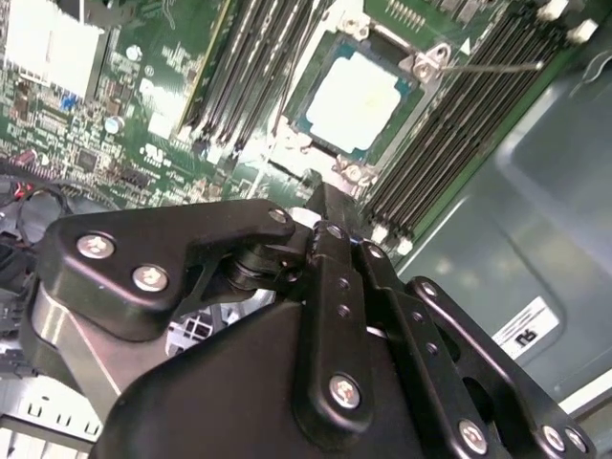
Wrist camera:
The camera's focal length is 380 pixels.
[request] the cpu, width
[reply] 4.3 cm
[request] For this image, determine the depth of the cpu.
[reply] 21.4 cm
